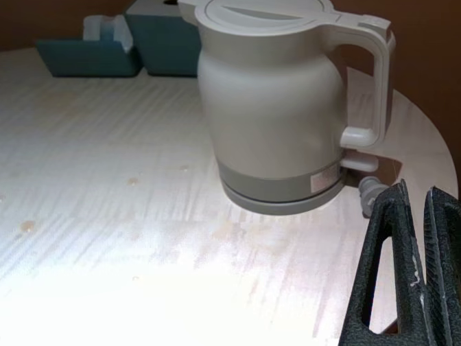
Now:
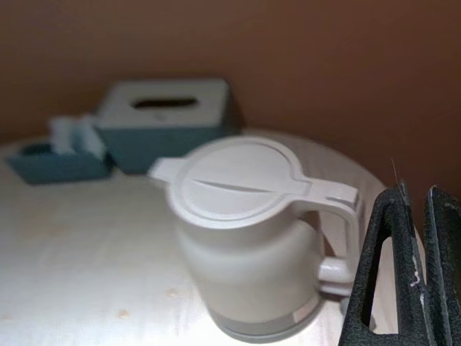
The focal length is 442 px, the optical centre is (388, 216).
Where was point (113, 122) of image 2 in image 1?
[144, 12]
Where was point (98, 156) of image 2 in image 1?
[125, 47]
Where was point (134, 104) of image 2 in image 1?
[165, 1]
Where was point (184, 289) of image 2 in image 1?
[199, 165]
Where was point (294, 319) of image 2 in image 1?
[311, 188]
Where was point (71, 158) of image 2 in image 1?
[98, 45]
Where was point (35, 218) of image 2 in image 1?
[56, 102]
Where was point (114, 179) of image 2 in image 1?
[140, 77]
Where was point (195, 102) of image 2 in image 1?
hidden
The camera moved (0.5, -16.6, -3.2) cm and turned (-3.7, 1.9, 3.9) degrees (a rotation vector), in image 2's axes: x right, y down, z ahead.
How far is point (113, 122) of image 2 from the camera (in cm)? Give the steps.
Same point in image 1: (144, 12)
Lens distortion: small
Corrected for the turn = (144, 12) rotated by (3.7, -1.9, -3.9) degrees = (101, -10)
Shift in y = -10 - 122 = -132 px
Pixels from centre = -10 - 216 = -226 px
Depth = (focal length * move down - pixels from centre * move ahead) / shift = (442 * (-16.6) - (-226) * (-3.2)) / (-132) = (-7337.2 - 723.2) / (-132) = -8060.4 / (-132) = 61.1 cm
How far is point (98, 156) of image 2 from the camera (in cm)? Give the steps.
Same point in image 1: (125, 47)
Lens distortion: small
Corrected for the turn = (125, 47) rotated by (3.7, -1.9, -3.9) degrees = (85, 29)
Shift in y = 29 - 156 = -127 px
Pixels from centre = 29 - 216 = -187 px
Depth = (focal length * move down - pixels from centre * move ahead) / shift = (442 * (-16.6) - (-187) * (-3.2)) / (-127) = (-7337.2 - 598.4) / (-127) = -7935.6 / (-127) = 62.5 cm
